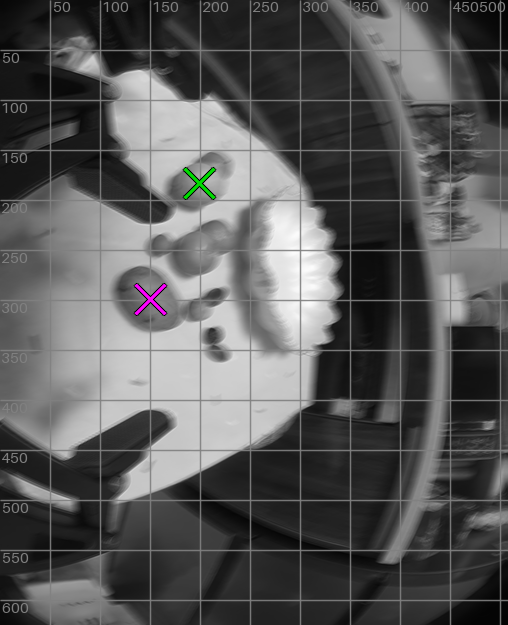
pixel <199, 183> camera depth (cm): 23
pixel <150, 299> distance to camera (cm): 20
